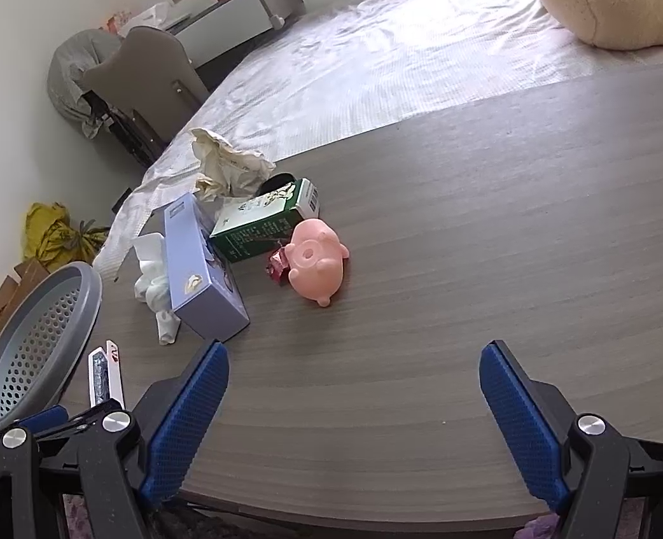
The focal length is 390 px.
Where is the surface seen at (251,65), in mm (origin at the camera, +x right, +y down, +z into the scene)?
(-297, -720, 1236)

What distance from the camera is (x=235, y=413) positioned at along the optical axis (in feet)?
0.696

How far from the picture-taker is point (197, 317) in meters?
0.234

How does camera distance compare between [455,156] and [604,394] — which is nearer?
[604,394]

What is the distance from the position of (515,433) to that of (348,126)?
1.826 feet

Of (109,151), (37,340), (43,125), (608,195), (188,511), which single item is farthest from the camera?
(109,151)

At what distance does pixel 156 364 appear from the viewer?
271 millimetres

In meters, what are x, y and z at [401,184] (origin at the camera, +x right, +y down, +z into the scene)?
(0.050, -0.062, 0.276)

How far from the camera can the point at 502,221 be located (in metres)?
0.211

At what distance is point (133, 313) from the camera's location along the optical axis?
0.333 metres

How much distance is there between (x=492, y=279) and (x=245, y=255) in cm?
18.6

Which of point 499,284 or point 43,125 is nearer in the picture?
point 499,284

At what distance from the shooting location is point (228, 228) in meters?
0.286

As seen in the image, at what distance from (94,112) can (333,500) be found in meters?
1.760

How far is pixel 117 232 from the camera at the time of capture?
2.514 feet

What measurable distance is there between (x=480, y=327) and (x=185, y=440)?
14.2 cm

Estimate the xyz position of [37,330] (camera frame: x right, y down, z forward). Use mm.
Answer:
(-457, 103, 476)

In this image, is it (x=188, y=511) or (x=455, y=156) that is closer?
(x=455, y=156)

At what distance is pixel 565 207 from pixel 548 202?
0.038 feet

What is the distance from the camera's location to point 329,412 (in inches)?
7.37

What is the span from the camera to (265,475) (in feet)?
0.584

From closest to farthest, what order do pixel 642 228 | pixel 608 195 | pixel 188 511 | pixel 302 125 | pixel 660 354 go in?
pixel 660 354
pixel 642 228
pixel 608 195
pixel 188 511
pixel 302 125

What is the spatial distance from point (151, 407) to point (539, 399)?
0.095 metres
